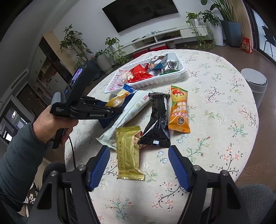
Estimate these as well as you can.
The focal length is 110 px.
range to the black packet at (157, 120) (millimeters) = 173
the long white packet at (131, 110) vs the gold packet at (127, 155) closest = gold packet
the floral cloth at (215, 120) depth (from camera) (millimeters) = 150
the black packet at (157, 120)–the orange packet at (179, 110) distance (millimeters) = 42
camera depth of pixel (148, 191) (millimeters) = 130
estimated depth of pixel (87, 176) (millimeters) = 64
